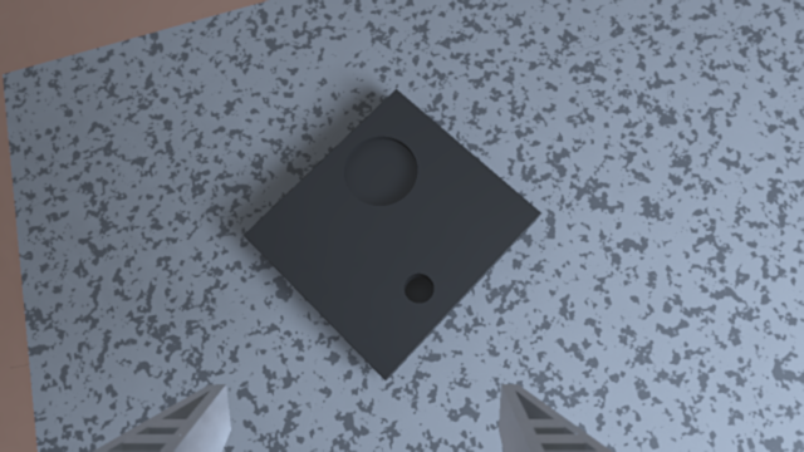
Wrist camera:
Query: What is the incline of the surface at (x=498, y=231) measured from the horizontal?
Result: Around 0 deg.
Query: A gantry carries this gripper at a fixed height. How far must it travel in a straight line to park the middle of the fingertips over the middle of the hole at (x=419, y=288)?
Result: Around 0.041 meters.
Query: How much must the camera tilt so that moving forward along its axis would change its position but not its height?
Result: Around 76 deg.
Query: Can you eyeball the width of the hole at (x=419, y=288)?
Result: Around 0.012 meters.
